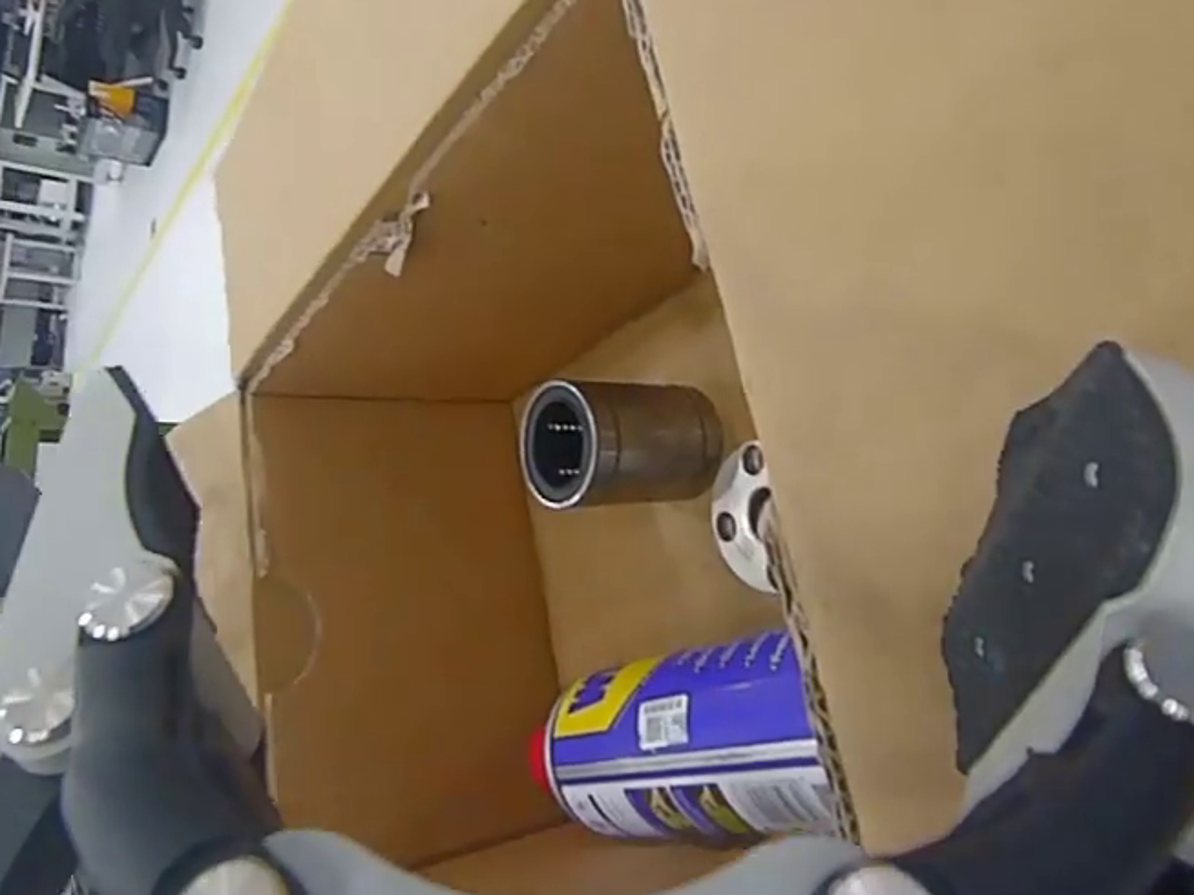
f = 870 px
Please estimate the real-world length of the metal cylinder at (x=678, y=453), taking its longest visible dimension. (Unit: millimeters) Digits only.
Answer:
87
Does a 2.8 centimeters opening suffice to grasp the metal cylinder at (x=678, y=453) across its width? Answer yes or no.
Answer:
no
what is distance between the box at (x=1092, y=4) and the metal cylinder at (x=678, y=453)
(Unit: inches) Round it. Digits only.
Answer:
10
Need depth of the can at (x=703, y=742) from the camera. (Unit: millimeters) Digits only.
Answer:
302
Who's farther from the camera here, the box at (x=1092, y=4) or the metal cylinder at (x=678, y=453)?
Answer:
metal cylinder
